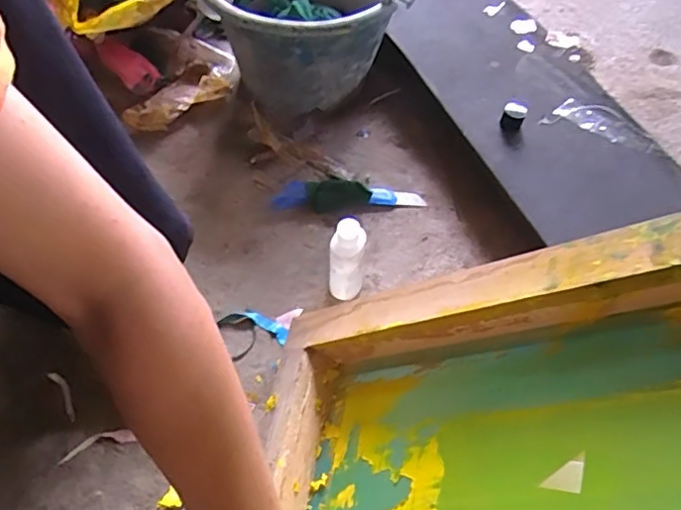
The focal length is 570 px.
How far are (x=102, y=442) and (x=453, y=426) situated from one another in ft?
0.965

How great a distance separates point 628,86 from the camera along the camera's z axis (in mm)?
807

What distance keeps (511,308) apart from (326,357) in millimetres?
178

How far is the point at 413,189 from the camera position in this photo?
2.158 ft

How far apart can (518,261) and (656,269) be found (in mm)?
86

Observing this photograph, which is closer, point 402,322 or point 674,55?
point 402,322

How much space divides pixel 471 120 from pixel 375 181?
0.132 meters

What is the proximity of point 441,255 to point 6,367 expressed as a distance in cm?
42.8

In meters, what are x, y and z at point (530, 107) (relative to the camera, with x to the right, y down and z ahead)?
(0.224, -0.174, 0.672)

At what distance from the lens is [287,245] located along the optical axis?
0.609 m

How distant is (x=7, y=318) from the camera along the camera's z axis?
1.759 ft

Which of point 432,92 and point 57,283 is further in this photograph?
point 432,92

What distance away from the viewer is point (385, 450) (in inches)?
16.46

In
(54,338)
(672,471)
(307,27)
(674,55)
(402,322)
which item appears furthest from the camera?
(674,55)

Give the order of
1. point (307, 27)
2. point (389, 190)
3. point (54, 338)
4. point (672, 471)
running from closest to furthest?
point (672, 471) → point (54, 338) → point (307, 27) → point (389, 190)

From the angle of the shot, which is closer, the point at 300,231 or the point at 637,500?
the point at 637,500

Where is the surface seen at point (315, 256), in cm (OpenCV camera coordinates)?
(-2.5, 0.2, 60.0)

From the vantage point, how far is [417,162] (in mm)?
689

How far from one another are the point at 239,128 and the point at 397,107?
0.202m

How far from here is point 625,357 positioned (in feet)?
1.125

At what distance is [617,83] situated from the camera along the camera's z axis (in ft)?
2.661

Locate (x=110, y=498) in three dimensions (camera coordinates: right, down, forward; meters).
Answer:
(-0.183, 0.194, 0.459)

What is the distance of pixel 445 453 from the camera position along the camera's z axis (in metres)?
0.383
